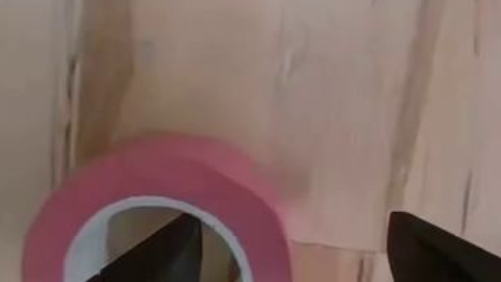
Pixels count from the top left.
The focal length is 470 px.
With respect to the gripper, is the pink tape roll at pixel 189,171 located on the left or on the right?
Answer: left
